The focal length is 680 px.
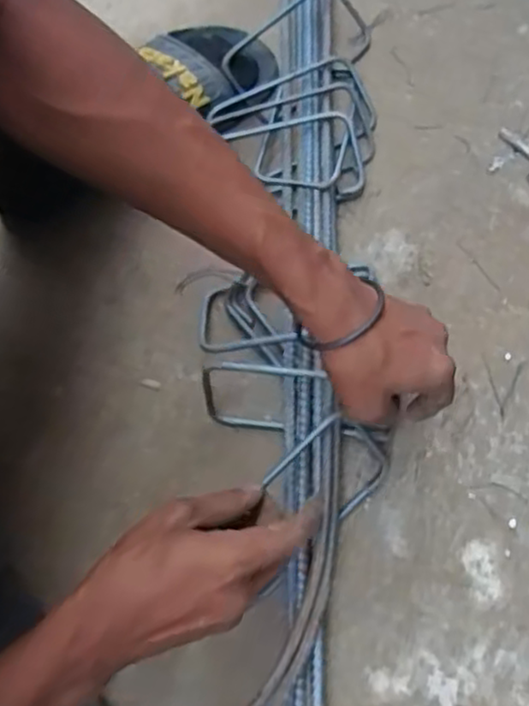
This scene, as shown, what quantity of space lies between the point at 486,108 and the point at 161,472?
420mm

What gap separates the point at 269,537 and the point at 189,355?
0.636 ft

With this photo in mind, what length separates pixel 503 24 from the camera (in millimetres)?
590

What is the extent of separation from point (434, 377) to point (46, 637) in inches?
9.71

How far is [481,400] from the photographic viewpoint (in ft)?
1.74

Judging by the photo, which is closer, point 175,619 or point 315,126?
point 175,619

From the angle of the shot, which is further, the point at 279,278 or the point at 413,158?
the point at 413,158

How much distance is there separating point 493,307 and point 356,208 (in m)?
0.15

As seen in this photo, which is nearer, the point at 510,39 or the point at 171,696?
the point at 171,696

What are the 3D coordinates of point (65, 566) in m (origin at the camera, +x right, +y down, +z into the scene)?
(-0.132, 0.141, 0.539)

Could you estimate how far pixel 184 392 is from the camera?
56.7 cm

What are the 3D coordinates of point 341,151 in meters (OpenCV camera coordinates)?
(0.068, -0.181, 0.578)

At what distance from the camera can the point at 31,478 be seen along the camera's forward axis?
56.3cm

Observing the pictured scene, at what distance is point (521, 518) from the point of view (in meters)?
0.51

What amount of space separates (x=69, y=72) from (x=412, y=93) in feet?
1.21

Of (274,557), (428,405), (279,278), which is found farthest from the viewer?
(428,405)

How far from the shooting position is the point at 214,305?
0.58m

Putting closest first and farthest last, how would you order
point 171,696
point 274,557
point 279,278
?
point 279,278 → point 274,557 → point 171,696

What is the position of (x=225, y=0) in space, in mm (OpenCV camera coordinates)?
(-39, -342, 619)

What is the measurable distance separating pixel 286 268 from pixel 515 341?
253 mm

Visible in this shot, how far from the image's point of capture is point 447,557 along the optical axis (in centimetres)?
51.7

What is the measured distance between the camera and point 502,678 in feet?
1.63

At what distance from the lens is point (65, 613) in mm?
410
